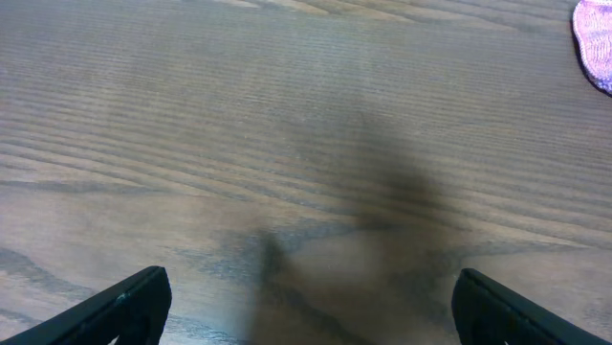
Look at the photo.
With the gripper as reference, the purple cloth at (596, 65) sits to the right.
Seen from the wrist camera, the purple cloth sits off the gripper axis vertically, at 43 mm up.
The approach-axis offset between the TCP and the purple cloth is 175 mm.
